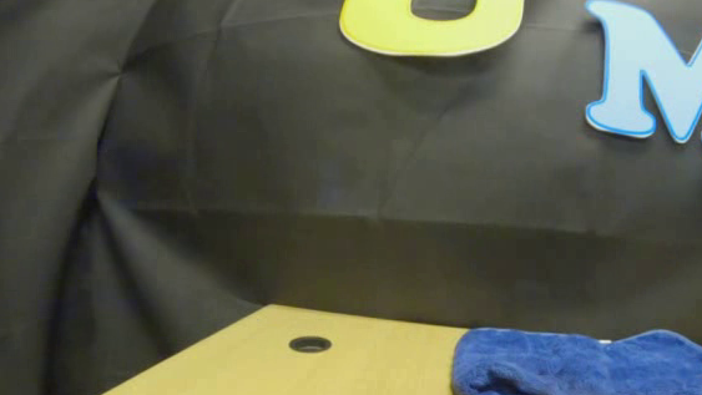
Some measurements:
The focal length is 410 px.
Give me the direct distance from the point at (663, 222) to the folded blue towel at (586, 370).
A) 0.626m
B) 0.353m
B
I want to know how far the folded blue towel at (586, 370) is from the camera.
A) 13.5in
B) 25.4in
A
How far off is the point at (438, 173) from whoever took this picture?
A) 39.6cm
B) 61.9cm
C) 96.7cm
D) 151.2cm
B
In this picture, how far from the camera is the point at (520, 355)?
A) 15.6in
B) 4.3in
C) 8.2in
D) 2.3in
A
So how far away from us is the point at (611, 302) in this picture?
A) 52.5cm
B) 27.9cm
A
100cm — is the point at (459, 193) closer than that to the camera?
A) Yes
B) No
A
